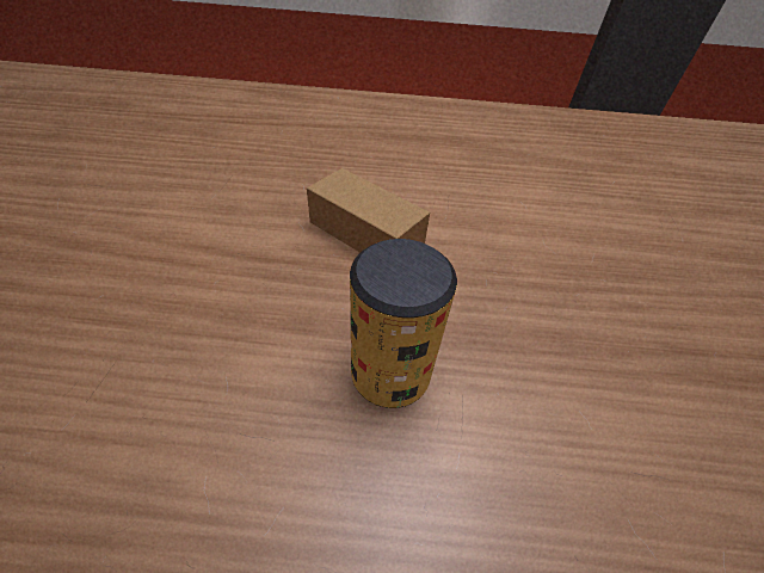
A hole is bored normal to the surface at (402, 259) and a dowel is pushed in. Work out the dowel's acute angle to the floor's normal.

around 0 degrees

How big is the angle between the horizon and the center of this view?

around 47 degrees

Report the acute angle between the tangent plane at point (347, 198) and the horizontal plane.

around 0 degrees

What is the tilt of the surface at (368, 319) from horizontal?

around 90 degrees

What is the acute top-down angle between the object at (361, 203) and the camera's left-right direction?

around 39 degrees

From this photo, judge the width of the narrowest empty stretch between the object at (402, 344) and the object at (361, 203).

around 8 cm

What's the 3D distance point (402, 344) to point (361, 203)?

around 21 cm

